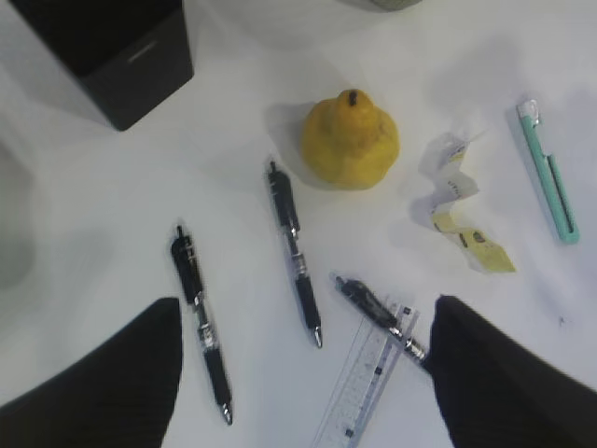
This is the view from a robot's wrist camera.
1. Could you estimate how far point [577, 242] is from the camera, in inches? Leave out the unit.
15.8
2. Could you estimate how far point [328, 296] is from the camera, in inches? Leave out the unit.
14.3
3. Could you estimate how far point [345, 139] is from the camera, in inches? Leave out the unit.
12.1
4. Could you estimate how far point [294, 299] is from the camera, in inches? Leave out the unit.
14.1
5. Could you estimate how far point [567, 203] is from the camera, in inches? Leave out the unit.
15.6
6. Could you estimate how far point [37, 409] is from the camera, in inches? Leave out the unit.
2.8
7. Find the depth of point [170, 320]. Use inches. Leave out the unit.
4.2
